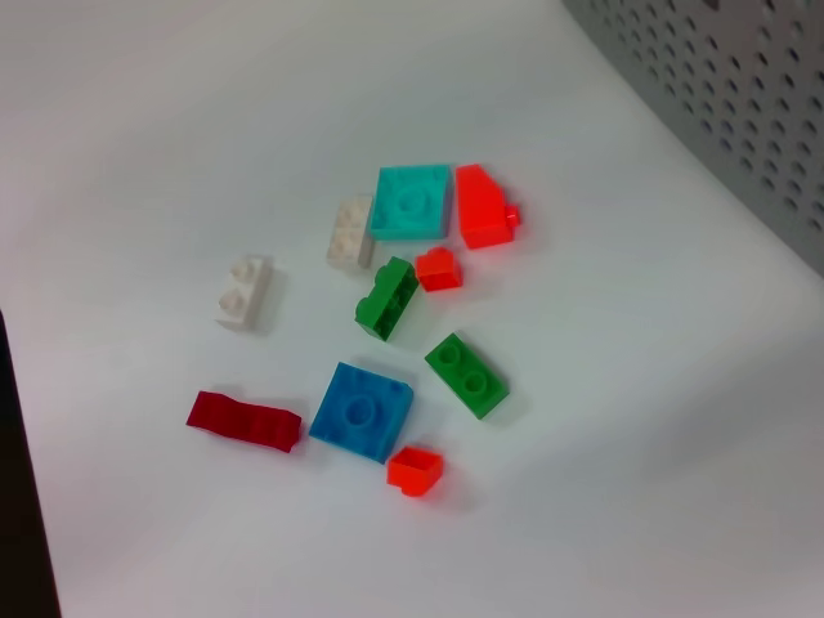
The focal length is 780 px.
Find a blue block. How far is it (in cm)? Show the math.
Location: (362, 411)
Endpoints: (325, 396), (404, 427)
Span in pixels = √((404 - 325)² + (427 - 396)²) = 85 px
True span ≈ 3.4 cm
Distance from the camera = focal length × true span / span in pixels = 780 × 3.4 / 85 = 31.2 cm
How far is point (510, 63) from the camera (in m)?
0.355
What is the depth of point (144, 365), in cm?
35.3
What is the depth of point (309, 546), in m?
0.296
